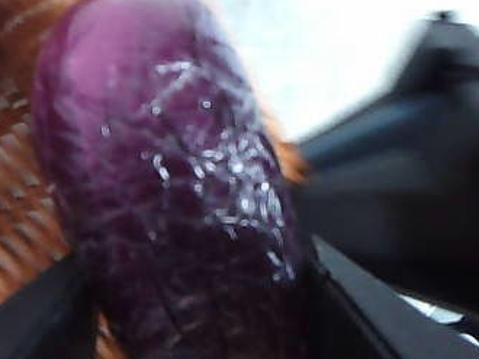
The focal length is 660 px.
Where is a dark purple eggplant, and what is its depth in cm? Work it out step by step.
Position in the image: (170, 212)
Endpoints: (92, 282), (290, 206)
Span in the image = sqrt((290 - 92)^2 + (282 - 206)^2) = 212 px
Real span ≈ 3.5 cm
Depth = focal length * real span / span in the image = 660 * 3.5 / 212 = 10.9 cm
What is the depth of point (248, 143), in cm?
10.5
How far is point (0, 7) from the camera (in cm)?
22.5
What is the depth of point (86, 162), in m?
0.099
